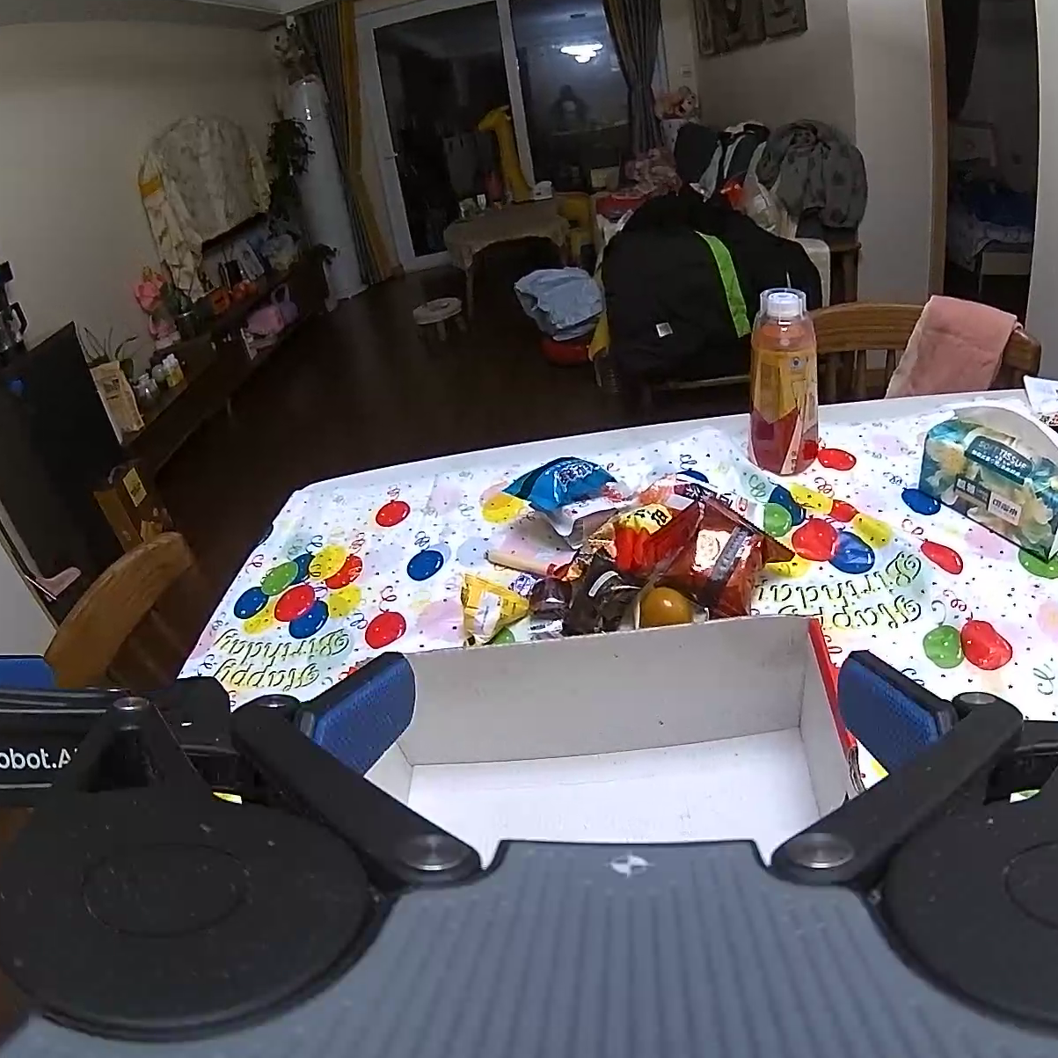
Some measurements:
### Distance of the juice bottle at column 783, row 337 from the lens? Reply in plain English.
From the lens, the juice bottle at column 783, row 337 is about 59.8 centimetres away.

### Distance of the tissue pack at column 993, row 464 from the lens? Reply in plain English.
From the lens, the tissue pack at column 993, row 464 is about 52.6 centimetres away.

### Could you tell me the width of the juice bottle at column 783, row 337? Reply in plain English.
For the juice bottle at column 783, row 337, the width is 6.5 centimetres.

